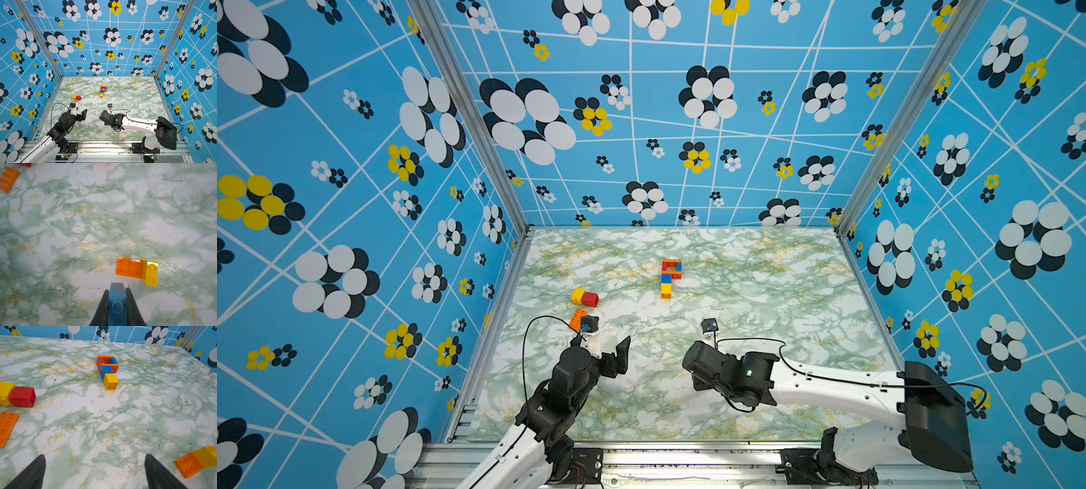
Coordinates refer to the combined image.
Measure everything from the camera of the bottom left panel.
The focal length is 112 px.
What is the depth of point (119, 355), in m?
0.50
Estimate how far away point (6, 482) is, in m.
0.18
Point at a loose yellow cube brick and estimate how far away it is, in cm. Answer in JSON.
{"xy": [2, 393], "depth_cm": 24.1}
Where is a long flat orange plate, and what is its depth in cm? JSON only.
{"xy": [1, 430], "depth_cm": 21.1}
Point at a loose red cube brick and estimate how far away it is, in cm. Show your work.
Pixel: (22, 397)
Opposite edges: (21, 407), (22, 387)
Size in the image = √((22 − 21)² + (407 − 387)²) = 20 px
Real size ≈ 4.4 cm
Distance = focal length × real size / size in the image = 112 × 4.4 / 20 = 24.6 cm
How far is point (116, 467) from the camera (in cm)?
21.8
